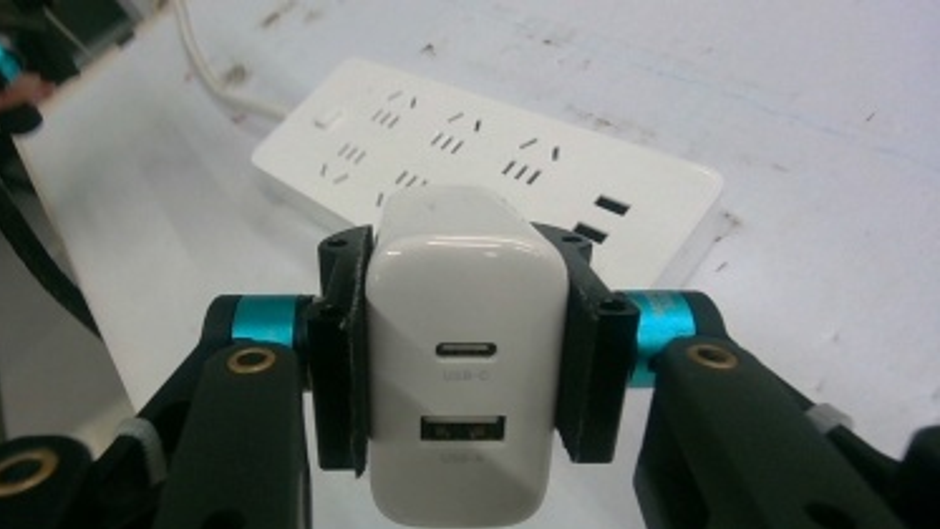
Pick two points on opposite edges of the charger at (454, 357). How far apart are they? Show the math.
Physical span ≈ 3.0 cm
Endpoints: (371, 357), (558, 357)
Span in pixels = 558 − 371 = 187 px
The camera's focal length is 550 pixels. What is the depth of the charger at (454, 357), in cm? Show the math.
Depth = focal length × physical span ÷ span in pixels = 550 × 3.0 ÷ 187 = 8.8 cm
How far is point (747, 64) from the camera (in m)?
0.248
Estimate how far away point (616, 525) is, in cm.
17.3
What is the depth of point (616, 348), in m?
0.079
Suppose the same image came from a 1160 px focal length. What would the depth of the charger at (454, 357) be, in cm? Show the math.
Depth = focal length × physical span ÷ span in pixels = 1160 × 3.0 ÷ 187 = 18.6 cm
